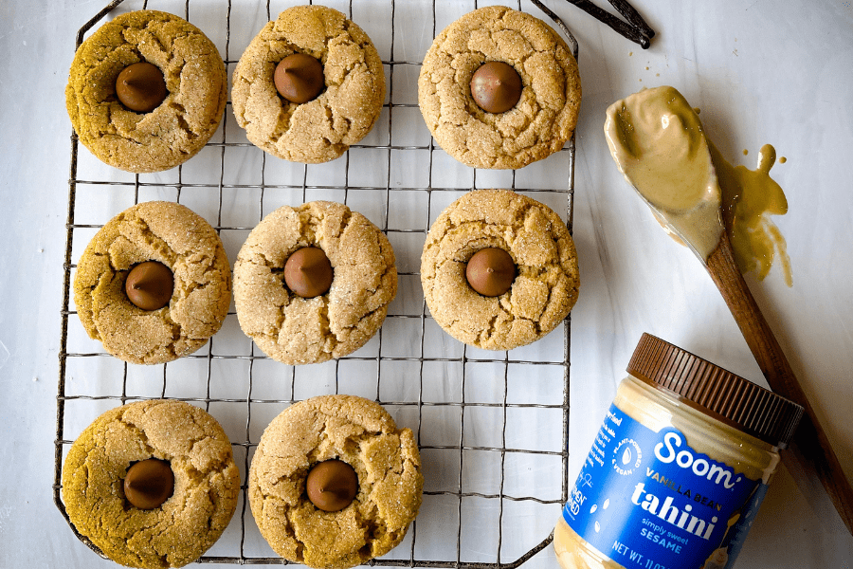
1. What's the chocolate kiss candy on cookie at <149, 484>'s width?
approx. 2.3 cm
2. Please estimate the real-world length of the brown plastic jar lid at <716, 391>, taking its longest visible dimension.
approx. 6.5 cm
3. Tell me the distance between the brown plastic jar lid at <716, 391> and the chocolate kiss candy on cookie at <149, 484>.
approx. 22.8 cm
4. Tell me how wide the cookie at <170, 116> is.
approx. 6.9 cm
